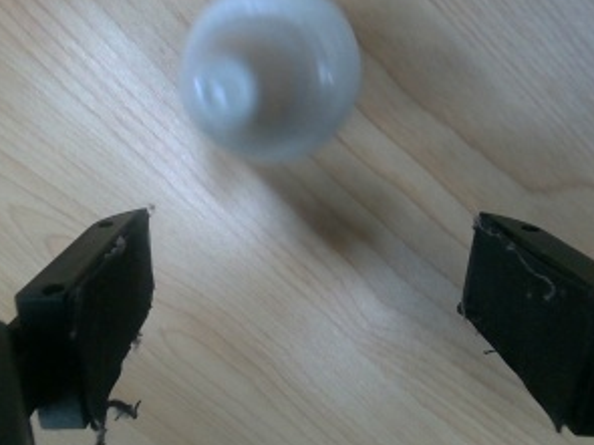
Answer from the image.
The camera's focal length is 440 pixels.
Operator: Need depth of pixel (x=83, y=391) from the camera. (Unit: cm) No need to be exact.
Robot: 7 centimeters
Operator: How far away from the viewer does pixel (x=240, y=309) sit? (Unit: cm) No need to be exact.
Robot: 15 centimeters
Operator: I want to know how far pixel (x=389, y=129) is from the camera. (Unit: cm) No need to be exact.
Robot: 12 centimeters
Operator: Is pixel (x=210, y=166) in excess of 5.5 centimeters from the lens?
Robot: Yes
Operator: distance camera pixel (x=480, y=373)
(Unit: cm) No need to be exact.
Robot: 15 centimeters
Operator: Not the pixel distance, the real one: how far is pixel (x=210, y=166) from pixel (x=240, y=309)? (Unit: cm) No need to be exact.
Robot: 5 centimeters
